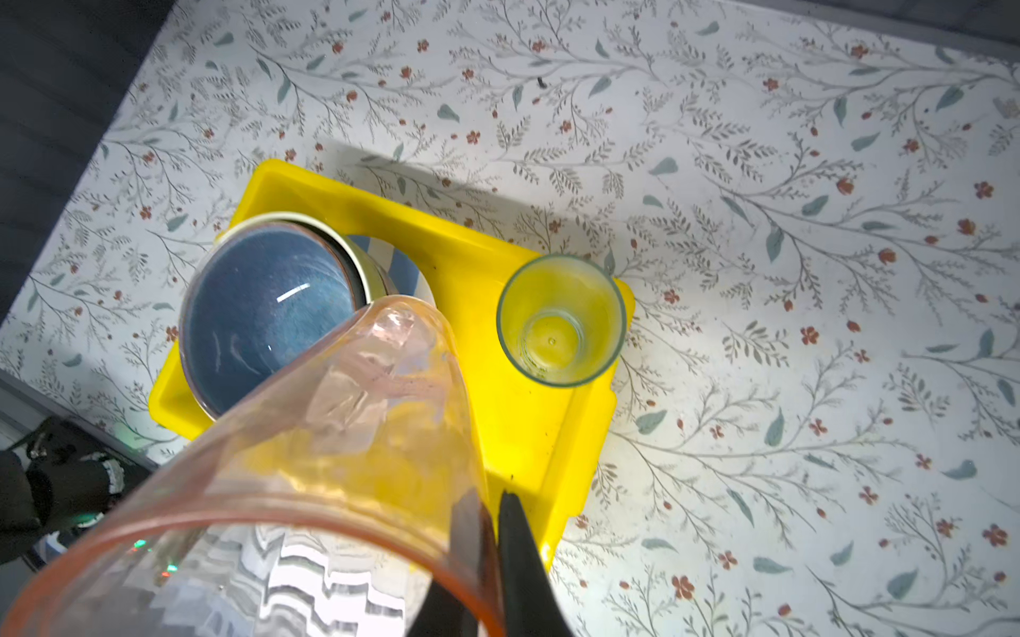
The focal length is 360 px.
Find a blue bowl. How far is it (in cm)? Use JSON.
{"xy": [274, 288], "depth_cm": 30.1}
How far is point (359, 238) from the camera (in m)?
0.37
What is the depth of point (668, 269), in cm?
36.9
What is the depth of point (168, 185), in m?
0.47
